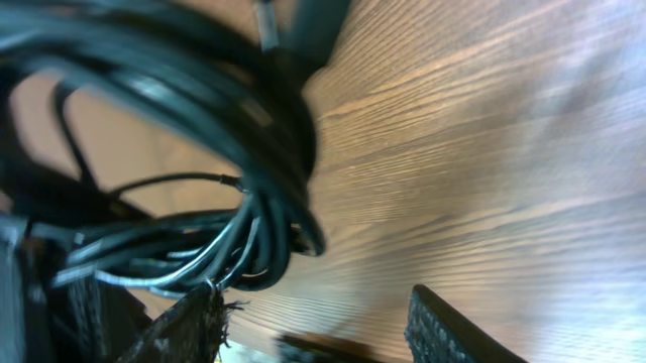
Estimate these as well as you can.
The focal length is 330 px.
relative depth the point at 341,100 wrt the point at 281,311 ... -0.209 meters
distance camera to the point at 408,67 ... 0.365 meters
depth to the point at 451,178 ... 0.353 meters
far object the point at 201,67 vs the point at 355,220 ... the point at 355,220
